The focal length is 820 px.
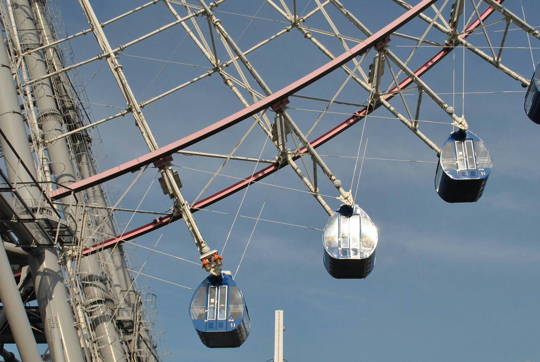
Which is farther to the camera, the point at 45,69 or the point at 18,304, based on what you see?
the point at 45,69

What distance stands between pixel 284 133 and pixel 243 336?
16.8 feet

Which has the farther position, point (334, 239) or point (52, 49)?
point (52, 49)

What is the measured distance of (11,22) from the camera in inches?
964

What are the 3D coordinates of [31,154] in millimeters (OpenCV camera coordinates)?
(-5289, -581, 18293)

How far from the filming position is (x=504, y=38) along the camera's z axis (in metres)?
21.4

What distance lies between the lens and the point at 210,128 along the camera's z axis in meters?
18.9

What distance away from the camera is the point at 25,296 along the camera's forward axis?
2193cm

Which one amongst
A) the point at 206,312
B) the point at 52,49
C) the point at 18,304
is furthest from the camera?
the point at 52,49

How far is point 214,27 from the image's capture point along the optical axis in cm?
2113

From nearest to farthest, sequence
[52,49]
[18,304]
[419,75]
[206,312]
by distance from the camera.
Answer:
[18,304], [206,312], [419,75], [52,49]

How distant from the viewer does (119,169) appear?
62.6 ft

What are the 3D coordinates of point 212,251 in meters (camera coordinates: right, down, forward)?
(-1.33, 1.64, 18.94)

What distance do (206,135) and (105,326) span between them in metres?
5.97

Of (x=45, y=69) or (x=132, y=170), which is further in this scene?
(x=45, y=69)

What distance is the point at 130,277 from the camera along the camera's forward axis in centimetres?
2560

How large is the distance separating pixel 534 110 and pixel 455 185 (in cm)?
357

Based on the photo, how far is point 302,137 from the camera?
19382 millimetres

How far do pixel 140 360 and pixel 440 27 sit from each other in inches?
480

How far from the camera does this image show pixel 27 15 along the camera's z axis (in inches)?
1039

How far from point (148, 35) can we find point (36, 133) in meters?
4.11

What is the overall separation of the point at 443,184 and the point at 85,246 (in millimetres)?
8941

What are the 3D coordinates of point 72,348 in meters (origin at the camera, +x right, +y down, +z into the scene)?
(-3.91, 3.32, 16.16)
